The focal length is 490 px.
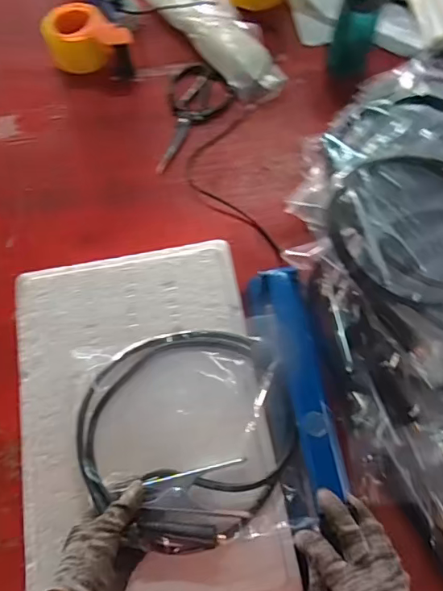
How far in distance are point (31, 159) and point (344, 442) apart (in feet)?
2.025

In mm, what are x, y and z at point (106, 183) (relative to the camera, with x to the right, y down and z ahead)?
(-179, -174, 756)

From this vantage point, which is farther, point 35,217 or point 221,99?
point 221,99

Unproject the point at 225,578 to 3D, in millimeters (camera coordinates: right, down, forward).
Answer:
(4, 294, 504)

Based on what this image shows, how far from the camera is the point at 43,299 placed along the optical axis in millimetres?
617

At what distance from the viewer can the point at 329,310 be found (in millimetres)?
615

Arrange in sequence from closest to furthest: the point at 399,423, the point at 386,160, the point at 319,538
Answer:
the point at 319,538
the point at 399,423
the point at 386,160

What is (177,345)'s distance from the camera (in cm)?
59.0

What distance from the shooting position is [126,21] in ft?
2.732

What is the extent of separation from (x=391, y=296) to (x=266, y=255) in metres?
0.201

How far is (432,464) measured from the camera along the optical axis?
541 mm

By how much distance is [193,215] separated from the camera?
0.751m

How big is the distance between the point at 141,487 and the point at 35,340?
0.231m

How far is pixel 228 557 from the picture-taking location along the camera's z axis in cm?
51.2

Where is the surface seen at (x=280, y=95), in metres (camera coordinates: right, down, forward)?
(0.098, -0.330, 0.805)

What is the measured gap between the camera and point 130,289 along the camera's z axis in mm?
628

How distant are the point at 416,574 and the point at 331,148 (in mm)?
541

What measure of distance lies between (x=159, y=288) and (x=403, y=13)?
0.704m

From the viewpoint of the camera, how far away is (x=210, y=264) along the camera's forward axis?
638 mm

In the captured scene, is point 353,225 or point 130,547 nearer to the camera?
point 130,547

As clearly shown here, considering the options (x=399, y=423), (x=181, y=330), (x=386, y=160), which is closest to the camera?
(x=399, y=423)

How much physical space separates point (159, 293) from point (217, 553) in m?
0.308
